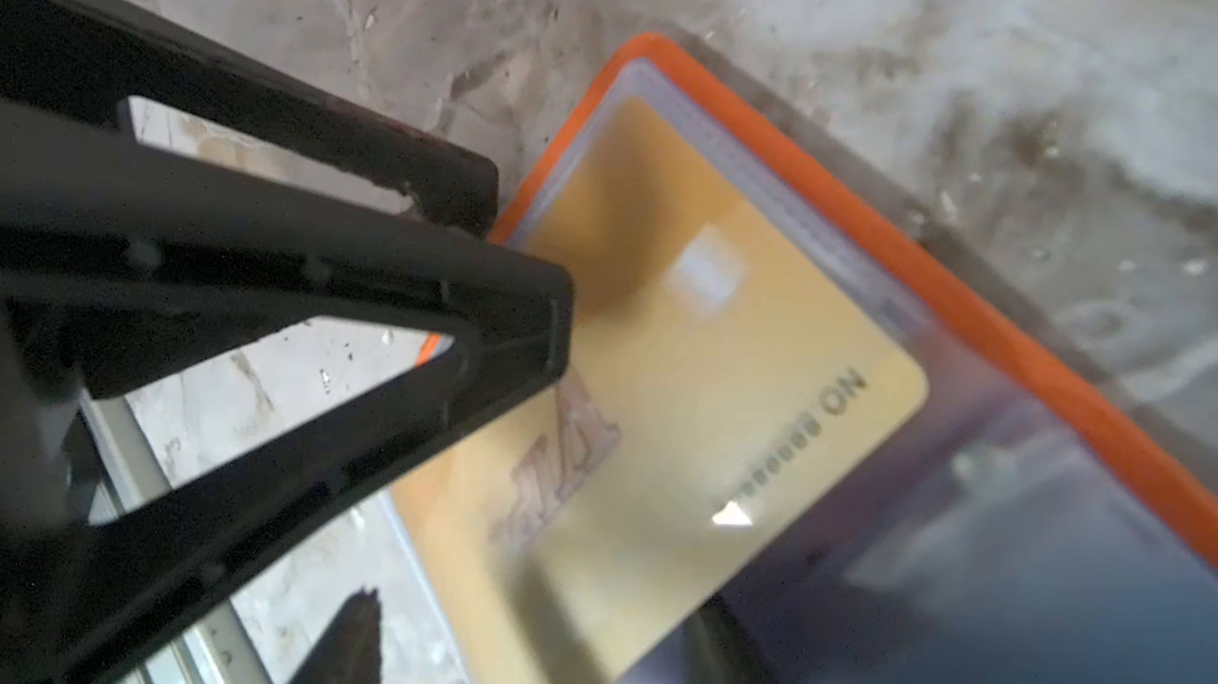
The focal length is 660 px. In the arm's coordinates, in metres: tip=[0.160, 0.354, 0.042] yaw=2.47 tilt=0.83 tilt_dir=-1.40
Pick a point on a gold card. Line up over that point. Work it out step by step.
Gold card: at (601, 506)
Spot straight below the gripper: (554, 609)
Gap right in the picture ≈ 0.008 m
Gap up in the picture ≈ 0.015 m
Picture right, in the arm's axes = (cos(yaw), sin(yaw)) = (cos(2.47), sin(2.47)) = (-0.783, 0.622)
Picture up, in the arm's axes = (-sin(yaw), cos(yaw)) = (-0.622, -0.783)
Move = gap right × picture right + gap up × picture up = 0.008 × (-0.783, 0.622) + 0.015 × (-0.622, -0.783) = (-0.016, -0.007) m
New position = tip + move = (0.160, 0.354) + (-0.016, -0.007) = (0.144, 0.347) m
Length of the move = √((-0.016)² + (-0.007)²) = 0.017 m
Already lined up (within 0.02 m)? 0.017 < 0.02, so yes
